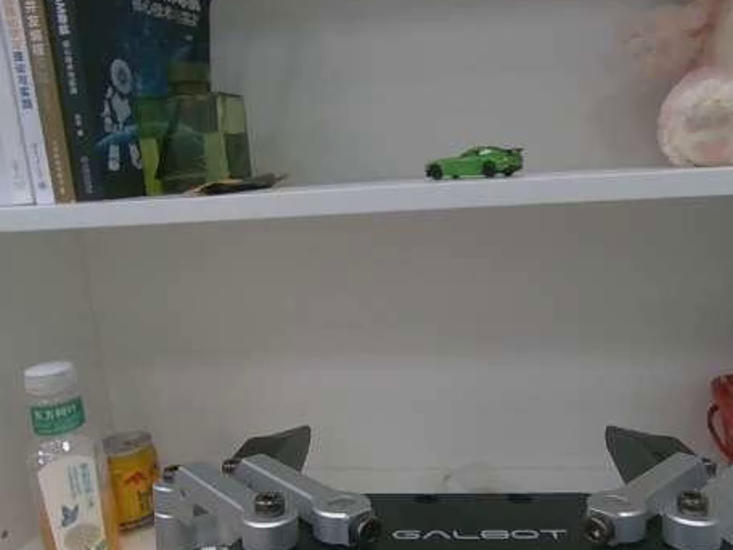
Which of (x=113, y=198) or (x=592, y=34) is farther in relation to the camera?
(x=592, y=34)

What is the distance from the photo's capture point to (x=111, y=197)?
57.7 cm

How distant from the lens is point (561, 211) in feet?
2.173

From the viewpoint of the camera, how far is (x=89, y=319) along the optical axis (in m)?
0.794

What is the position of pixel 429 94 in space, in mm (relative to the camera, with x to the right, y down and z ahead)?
(68, -192, 671)

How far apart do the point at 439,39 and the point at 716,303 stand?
40.7 centimetres

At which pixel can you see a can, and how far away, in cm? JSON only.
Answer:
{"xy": [129, 478], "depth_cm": 66.5}

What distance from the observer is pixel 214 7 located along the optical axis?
2.311ft

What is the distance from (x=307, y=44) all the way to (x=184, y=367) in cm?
40.8

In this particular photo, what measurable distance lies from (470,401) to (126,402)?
0.433 m

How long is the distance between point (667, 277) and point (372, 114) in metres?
0.364

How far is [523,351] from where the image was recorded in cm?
70.0

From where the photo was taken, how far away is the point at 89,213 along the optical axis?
1.689 feet

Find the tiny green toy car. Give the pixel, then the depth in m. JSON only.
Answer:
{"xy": [475, 164], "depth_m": 0.500}

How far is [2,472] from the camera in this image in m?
0.653

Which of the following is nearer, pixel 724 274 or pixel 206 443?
pixel 724 274

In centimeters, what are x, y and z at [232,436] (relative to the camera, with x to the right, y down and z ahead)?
(-16.6, 20.2, 79.9)

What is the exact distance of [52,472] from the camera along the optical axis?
0.573 m

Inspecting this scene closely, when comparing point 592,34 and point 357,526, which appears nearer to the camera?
point 357,526

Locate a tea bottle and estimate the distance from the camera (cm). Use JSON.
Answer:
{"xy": [68, 478], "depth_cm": 57.6}
